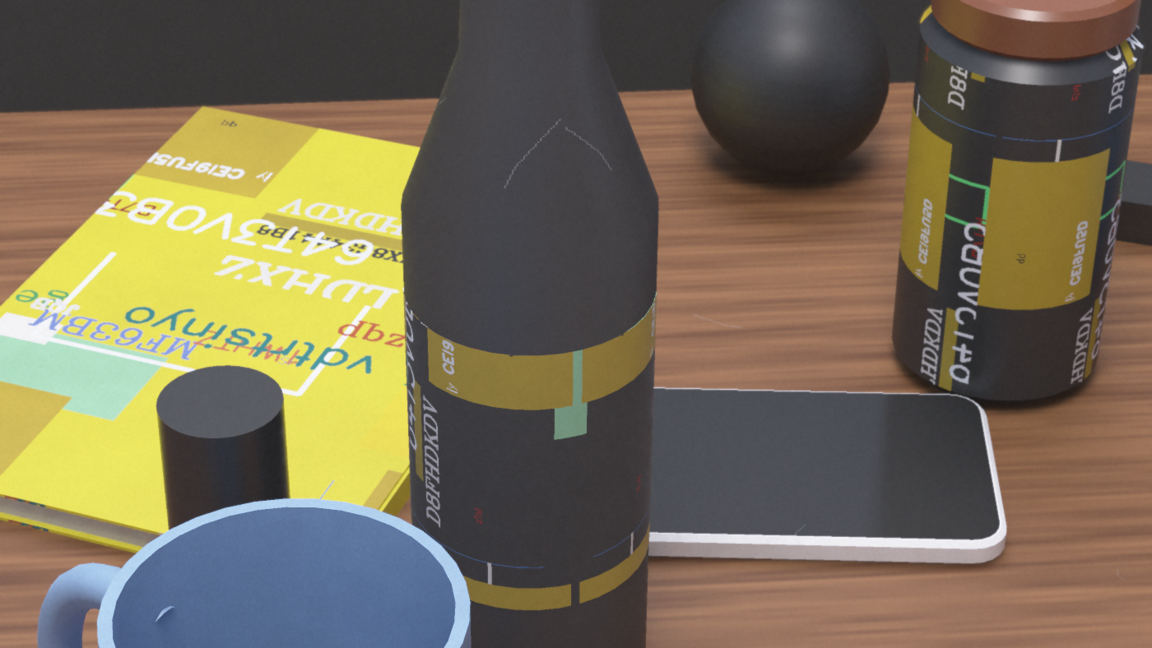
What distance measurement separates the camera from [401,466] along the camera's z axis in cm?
72.4

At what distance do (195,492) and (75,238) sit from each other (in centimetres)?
22.1

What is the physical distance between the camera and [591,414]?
1.960ft

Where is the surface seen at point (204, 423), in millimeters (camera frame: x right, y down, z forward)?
(-90, 24, 622)

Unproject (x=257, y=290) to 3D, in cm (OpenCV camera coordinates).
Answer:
(-9.9, -1.0, 80.0)

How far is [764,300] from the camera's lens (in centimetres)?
81.5

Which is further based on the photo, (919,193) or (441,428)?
(919,193)

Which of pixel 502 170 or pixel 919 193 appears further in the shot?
pixel 919 193

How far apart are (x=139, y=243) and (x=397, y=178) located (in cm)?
9.1

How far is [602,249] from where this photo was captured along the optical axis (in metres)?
0.575

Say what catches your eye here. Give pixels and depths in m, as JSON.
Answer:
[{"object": "phone", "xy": [823, 477], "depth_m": 0.724}]

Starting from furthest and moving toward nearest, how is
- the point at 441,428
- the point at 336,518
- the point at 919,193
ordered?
the point at 919,193 → the point at 441,428 → the point at 336,518

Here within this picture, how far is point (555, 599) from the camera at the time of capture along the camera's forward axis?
0.624m

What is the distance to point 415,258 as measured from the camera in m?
0.587

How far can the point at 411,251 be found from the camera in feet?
1.931

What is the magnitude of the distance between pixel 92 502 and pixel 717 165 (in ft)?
0.902

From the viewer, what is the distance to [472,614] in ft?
2.068

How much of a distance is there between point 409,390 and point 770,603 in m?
0.133
